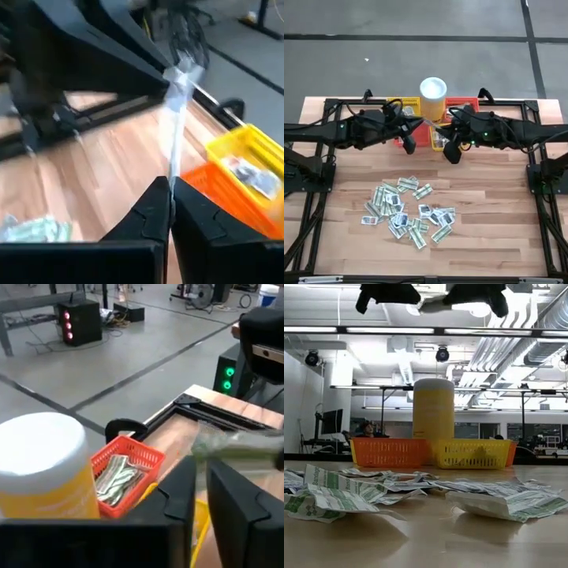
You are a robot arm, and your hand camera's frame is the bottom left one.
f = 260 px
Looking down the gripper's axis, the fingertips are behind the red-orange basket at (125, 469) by 330 millimetres.
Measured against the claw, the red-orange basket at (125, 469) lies left.
